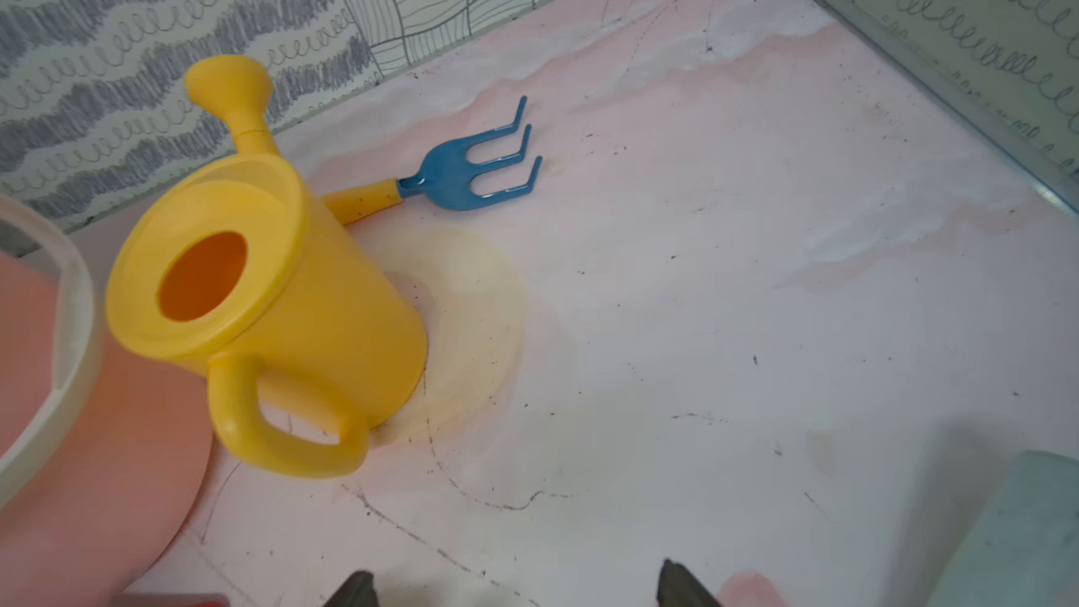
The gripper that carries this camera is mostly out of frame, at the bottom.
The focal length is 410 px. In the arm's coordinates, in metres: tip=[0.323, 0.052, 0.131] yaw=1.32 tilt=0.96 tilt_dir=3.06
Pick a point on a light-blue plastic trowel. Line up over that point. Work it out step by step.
Light-blue plastic trowel: at (999, 572)
Spot straight below the gripper: (573, 589)
Error right in the image ≈ 0.154 m
Error up in the image ≈ 0.006 m
Image right, in the arm's axes = (cos(yaw), sin(yaw)) = (cos(1.32), sin(1.32)) = (0.248, 0.969)
Image up, in the arm's axes = (-sin(yaw), cos(yaw)) = (-0.969, 0.248)
Move = error right · image right + error up · image up = 0.154 · (0.248, 0.969) + 0.006 · (-0.969, 0.248) = (0.032, 0.151) m
New position = tip + move = (0.323, 0.052) + (0.032, 0.151) = (0.355, 0.203) m
Distance to move = √(0.032² + 0.151²) = 0.154 m
Lined up before the move (within 0.02 m)? 0.154 ≥ 0.02, so no
